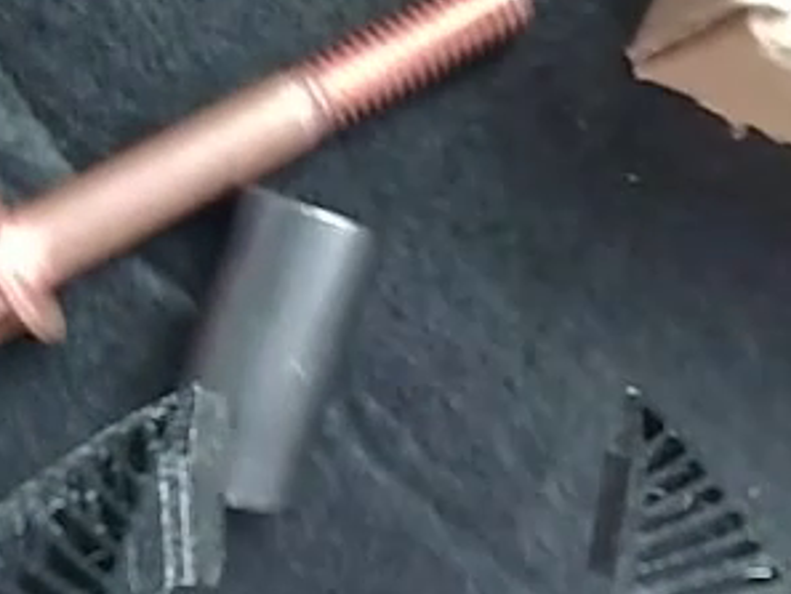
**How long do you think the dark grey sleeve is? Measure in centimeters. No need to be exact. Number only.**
3

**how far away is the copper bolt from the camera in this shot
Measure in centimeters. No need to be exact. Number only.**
14

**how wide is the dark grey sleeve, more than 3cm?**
no

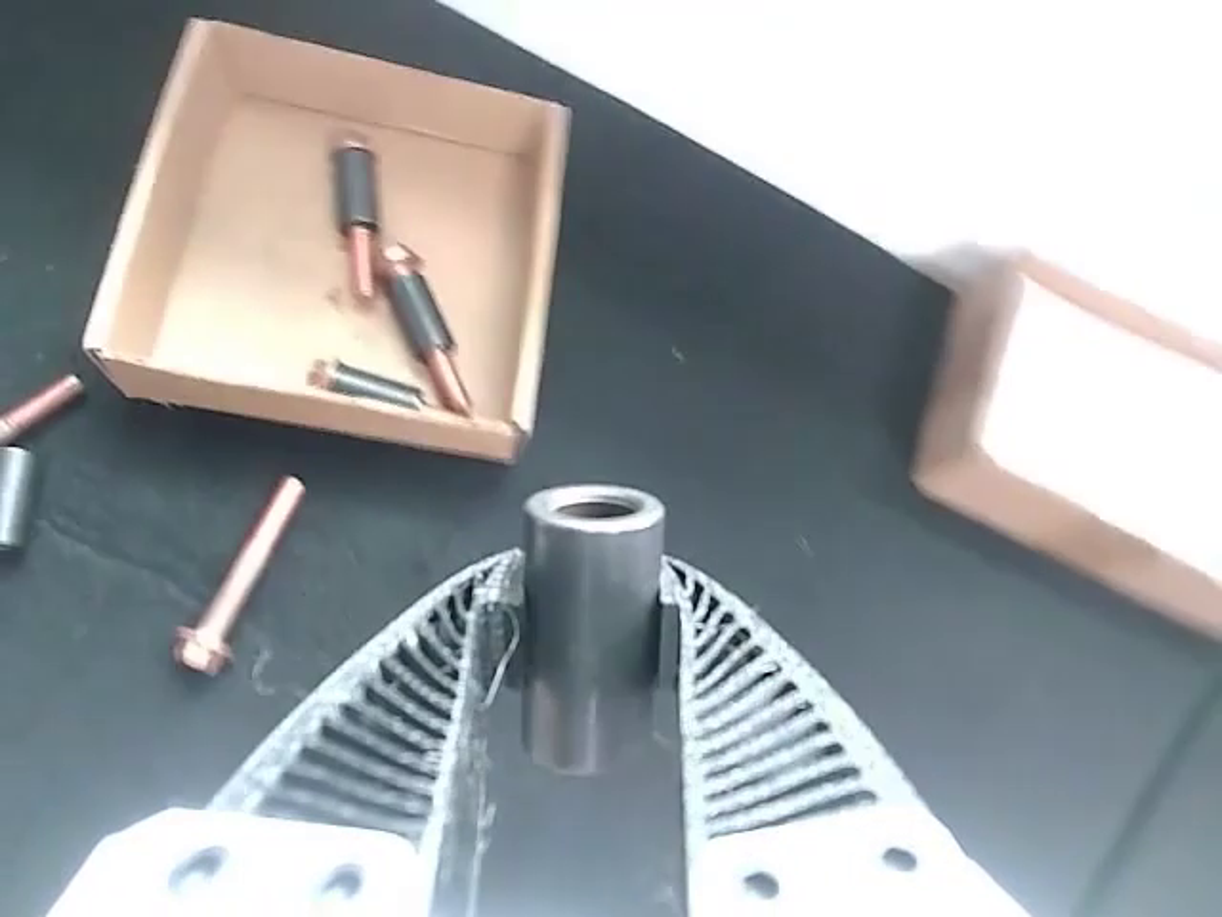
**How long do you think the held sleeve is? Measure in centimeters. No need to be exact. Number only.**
4

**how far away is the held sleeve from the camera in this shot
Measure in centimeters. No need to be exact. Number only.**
13

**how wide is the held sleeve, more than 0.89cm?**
yes

